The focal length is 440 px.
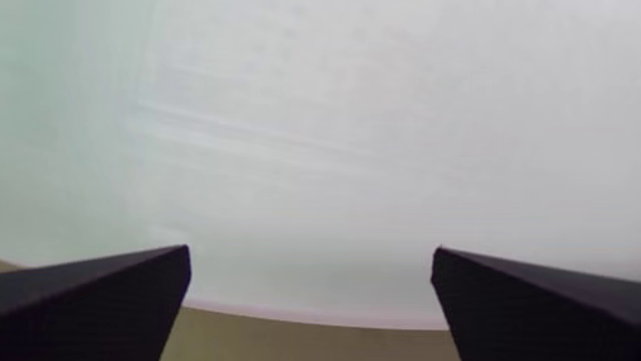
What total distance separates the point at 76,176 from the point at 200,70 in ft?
0.659

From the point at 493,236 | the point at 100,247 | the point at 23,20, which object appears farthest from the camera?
the point at 493,236

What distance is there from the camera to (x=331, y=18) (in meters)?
0.378

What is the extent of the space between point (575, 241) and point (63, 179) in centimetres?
79.7

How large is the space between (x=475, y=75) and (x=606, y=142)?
0.277m

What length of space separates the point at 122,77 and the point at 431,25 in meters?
0.302

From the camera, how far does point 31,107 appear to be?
38.0 cm

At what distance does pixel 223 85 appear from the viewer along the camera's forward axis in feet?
1.328

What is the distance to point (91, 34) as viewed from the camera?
0.347 metres

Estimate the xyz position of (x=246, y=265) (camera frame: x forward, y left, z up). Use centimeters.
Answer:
(57.3, 9.8, -11.4)

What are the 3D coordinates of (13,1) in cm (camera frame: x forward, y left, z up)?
(30.7, 28.6, 16.0)

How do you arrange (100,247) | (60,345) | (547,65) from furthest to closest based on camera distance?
1. (100,247)
2. (547,65)
3. (60,345)

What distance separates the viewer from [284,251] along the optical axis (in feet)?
1.859

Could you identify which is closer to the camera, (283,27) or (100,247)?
(283,27)

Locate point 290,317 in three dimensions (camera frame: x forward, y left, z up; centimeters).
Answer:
(63.1, 4.3, -20.5)

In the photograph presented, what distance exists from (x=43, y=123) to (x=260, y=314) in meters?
0.393

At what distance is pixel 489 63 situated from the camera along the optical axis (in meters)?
0.431

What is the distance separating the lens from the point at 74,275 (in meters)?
0.065

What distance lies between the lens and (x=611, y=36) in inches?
16.62

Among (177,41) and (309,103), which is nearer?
(177,41)

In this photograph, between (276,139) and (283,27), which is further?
(276,139)

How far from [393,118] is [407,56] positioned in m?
0.072

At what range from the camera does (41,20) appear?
327mm
